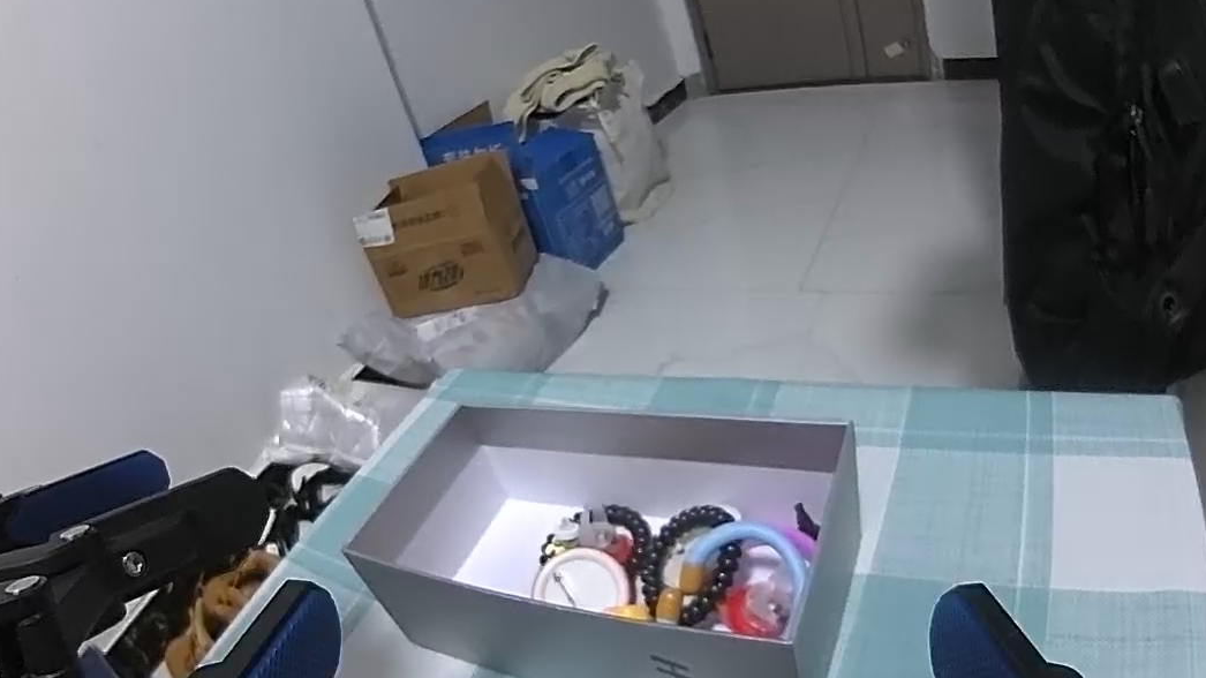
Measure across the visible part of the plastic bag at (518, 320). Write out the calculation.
Real span ≈ 45.4 cm
Edge pixels: (373, 368), (604, 292)
Span in the image = √((604 − 373)² + (368 − 292)²) = 243 px
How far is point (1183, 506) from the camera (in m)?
0.231
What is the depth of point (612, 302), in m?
1.391
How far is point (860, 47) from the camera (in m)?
2.183
